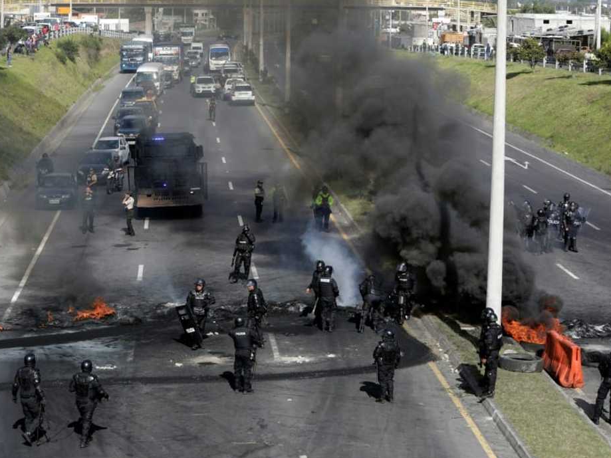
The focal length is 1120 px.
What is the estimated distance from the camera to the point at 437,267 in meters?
27.5

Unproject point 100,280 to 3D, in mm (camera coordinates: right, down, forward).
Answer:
(-5860, 1460, 31894)

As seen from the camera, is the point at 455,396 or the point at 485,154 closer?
the point at 455,396

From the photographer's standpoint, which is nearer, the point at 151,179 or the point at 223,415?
the point at 223,415

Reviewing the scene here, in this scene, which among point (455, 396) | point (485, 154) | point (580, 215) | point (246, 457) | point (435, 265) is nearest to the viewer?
point (246, 457)

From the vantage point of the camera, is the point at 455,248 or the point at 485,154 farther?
the point at 485,154

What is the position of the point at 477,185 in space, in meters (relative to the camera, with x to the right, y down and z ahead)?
(4.29, -1.10, 28.19)

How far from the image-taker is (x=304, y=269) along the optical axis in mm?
33033

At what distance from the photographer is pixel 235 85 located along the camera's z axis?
7722cm

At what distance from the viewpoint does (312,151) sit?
150 feet

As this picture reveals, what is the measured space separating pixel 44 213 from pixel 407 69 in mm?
15470

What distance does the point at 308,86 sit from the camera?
142ft

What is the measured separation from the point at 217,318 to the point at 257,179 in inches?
884

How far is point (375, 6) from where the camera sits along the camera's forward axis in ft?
124

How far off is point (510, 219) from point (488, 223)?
107 cm

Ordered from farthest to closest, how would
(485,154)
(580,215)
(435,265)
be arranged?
(485,154) → (580,215) → (435,265)

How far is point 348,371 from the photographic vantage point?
23.3 m

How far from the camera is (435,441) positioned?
62.9 feet

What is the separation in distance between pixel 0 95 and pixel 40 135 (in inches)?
250

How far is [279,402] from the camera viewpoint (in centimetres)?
2118

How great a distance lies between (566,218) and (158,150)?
14946mm

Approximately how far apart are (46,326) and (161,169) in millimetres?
15218

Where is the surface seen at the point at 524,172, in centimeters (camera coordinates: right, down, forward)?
(1040, -269, 5368)
